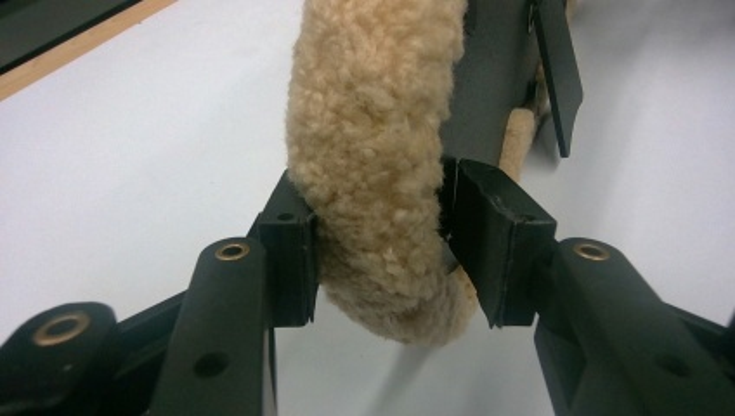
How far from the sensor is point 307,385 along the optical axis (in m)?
0.137

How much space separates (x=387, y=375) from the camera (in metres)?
0.136

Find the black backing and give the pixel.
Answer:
(494,85)

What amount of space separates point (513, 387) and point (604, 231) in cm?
8.1

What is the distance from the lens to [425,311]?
0.098 m

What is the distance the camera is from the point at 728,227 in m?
0.156

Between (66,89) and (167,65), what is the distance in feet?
0.258

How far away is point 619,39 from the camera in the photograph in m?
0.250

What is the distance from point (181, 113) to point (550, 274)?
0.832 ft

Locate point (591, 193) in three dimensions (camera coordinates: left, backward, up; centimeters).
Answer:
(-10.6, -17.5, 0.7)

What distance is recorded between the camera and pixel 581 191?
176 millimetres

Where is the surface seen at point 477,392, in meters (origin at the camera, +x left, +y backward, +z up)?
(-0.039, -0.129, -0.064)

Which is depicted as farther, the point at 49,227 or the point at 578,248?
the point at 49,227

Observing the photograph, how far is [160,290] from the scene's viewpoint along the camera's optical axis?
169 mm

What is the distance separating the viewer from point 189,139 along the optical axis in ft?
0.768

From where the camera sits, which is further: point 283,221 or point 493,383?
point 493,383

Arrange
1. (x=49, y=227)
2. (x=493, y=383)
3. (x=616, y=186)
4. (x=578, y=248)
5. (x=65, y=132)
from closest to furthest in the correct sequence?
1. (x=578, y=248)
2. (x=493, y=383)
3. (x=616, y=186)
4. (x=49, y=227)
5. (x=65, y=132)

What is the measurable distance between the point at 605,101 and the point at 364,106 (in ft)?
0.644
